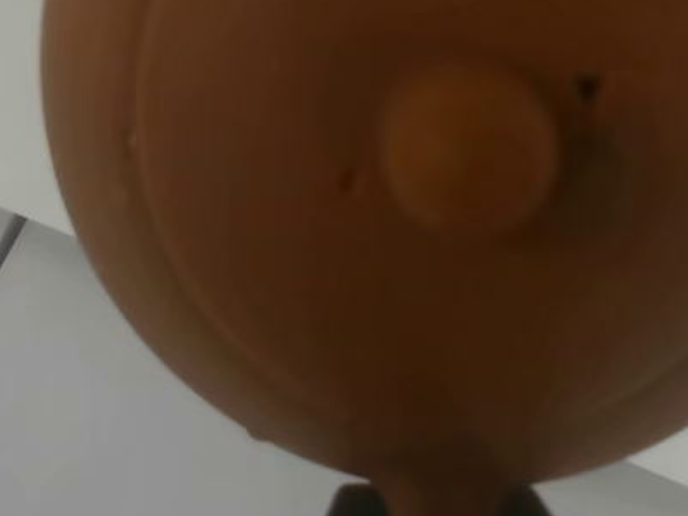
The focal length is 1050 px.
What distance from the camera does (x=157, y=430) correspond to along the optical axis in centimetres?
44.0

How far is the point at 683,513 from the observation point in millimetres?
434

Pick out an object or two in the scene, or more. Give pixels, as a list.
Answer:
- brown teapot (468, 182)

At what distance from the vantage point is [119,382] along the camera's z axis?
0.436m

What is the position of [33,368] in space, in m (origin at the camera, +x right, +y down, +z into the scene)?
(-0.124, 0.044, 0.433)

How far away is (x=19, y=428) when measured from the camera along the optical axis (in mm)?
434

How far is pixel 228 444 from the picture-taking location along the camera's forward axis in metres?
0.445

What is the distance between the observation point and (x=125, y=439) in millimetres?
437

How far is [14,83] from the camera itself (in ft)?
1.102

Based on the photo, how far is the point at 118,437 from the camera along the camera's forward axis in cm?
43.7
